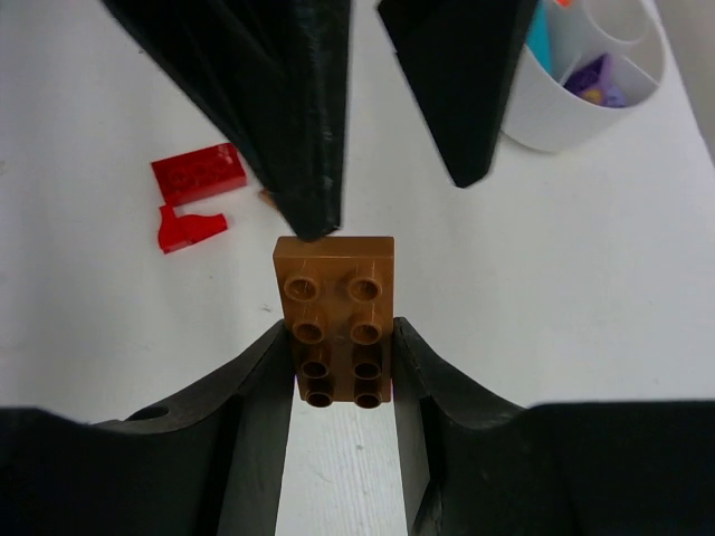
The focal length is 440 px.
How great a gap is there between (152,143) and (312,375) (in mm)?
294

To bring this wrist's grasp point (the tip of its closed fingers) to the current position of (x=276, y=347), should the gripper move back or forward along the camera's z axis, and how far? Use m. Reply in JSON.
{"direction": "back", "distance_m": 0.033}

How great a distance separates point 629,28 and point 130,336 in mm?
463

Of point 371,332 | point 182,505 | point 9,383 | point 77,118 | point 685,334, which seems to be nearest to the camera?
point 182,505

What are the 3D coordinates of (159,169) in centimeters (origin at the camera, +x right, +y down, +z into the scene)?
(-14.8, -7.5, 32.4)

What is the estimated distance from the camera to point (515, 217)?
0.417m

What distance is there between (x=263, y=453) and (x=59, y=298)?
0.940ft

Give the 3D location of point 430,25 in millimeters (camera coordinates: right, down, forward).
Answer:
(23, -80, 143)

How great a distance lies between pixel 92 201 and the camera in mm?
329

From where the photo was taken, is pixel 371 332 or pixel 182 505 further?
pixel 371 332

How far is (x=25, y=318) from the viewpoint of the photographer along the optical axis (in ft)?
0.986

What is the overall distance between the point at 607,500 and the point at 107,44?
0.448m

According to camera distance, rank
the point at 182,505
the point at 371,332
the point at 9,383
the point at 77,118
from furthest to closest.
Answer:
1. the point at 77,118
2. the point at 9,383
3. the point at 371,332
4. the point at 182,505

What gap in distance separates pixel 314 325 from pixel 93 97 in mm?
338

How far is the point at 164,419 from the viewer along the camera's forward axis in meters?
0.070

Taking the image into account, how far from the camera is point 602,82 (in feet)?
1.126

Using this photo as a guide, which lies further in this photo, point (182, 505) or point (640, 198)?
point (640, 198)

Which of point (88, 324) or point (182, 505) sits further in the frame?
point (88, 324)

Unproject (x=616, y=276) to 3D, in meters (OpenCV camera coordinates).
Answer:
(0.252, 0.005, 0.431)

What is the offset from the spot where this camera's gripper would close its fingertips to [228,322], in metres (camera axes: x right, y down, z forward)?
(-0.094, 0.019, 0.184)

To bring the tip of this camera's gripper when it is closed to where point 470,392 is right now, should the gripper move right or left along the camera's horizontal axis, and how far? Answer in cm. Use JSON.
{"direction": "right", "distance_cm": 2.6}

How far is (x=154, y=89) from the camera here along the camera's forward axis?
0.361 m

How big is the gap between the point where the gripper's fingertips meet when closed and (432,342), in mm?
233

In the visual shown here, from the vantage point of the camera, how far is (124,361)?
0.310 meters

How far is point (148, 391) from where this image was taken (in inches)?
12.15

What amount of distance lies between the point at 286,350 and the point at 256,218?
0.809ft

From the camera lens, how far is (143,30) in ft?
0.301
